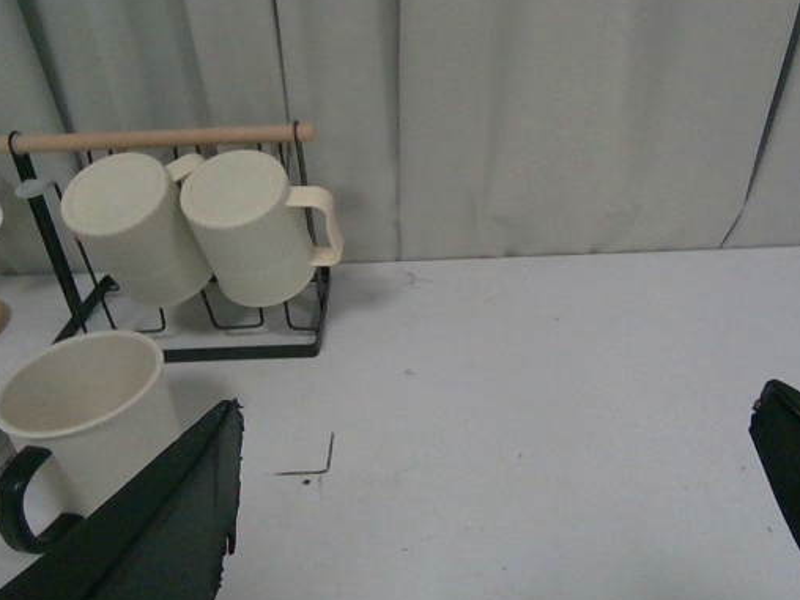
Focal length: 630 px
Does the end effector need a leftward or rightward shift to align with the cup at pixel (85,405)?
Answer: Hmm, left.
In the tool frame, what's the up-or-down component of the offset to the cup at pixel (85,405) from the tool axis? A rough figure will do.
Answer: Moving 22 centimetres down aligns it.
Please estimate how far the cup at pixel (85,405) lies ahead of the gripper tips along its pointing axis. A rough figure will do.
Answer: 23 centimetres forward.
